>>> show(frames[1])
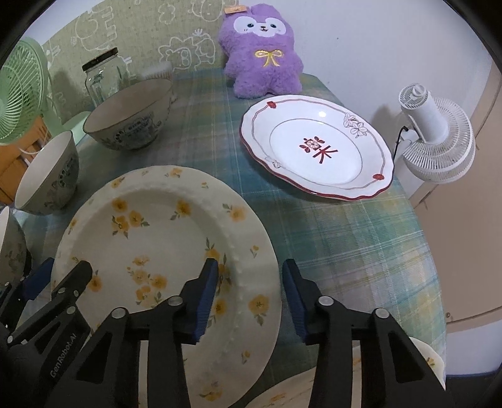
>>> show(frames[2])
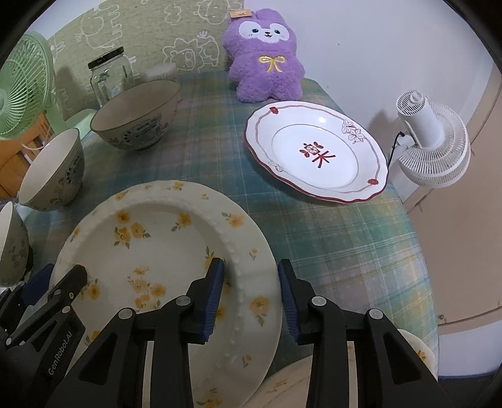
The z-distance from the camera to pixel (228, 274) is 4.6 in.
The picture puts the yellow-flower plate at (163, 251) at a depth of 5.8 in.
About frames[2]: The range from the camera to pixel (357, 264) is 6.2 in.
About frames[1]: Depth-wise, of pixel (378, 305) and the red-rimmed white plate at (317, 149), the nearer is pixel (378, 305).
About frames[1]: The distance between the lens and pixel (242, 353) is 3.5 in.
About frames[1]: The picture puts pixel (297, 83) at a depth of 10.4 in.
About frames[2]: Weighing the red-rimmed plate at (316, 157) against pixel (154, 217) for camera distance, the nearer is pixel (154, 217).
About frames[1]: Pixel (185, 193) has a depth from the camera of 5.6 in.
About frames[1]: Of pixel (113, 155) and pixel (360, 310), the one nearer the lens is pixel (360, 310).
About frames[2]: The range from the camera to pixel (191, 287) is 3.5 in.
